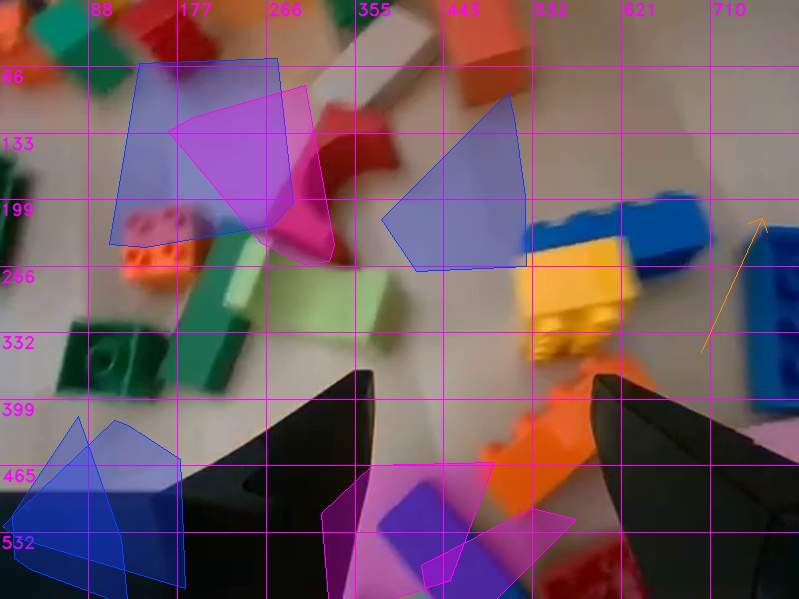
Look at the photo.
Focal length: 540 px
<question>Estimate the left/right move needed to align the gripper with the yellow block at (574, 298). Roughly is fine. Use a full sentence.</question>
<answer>The TCP must translate sideways to align with the yellow block at (574, 298), by 34 millimeters right.</answer>
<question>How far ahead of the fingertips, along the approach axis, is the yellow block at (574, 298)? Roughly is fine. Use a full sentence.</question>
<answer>For the fingertips to be even with the yellow block at (574, 298), the arm must advance 50 millimeters.</answer>
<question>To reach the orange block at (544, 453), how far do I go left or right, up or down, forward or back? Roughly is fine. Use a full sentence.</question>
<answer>Measured from the fingertips in the gripper frame, the orange block at (544, 453) lies 30 millimeters right, 50 millimeters down and 52 millimeters forward.</answer>
